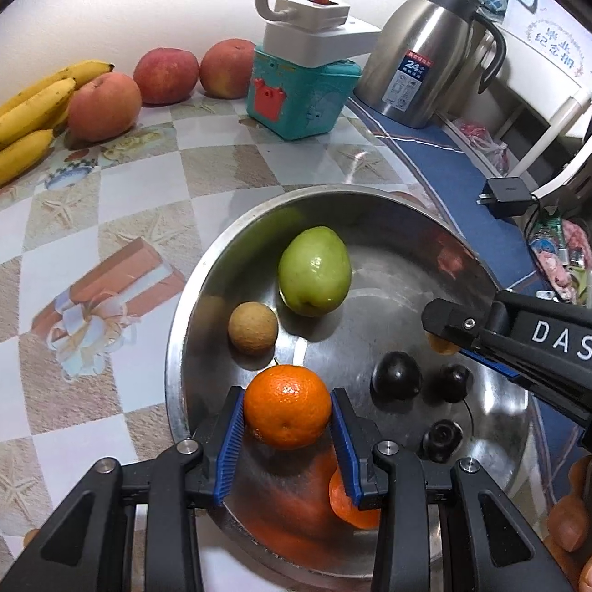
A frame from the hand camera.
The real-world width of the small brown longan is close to 2.4 centimeters.
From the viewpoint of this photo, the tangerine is 9.8 centimeters away.
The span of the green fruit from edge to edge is 3.8 centimeters.
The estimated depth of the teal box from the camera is 17.3 centimeters.
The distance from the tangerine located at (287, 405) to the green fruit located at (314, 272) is 6.5 centimeters.
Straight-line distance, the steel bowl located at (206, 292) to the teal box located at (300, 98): 18.2 centimeters.
